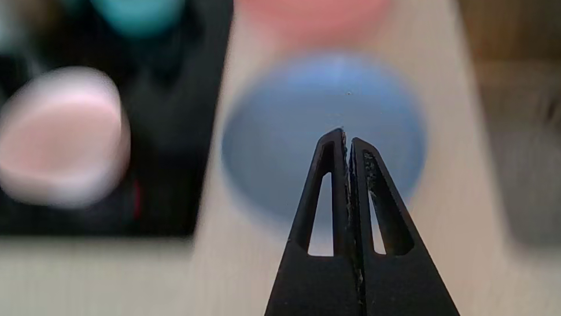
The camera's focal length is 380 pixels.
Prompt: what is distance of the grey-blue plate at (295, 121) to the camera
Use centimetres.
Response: 42.7 cm.

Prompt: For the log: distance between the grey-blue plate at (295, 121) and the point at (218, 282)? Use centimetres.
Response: 19.0 cm.

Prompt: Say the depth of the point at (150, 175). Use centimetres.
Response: 41.7 cm.

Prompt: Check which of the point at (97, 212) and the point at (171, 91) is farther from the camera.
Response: The point at (171, 91).

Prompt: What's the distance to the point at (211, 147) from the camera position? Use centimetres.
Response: 42.6 cm.

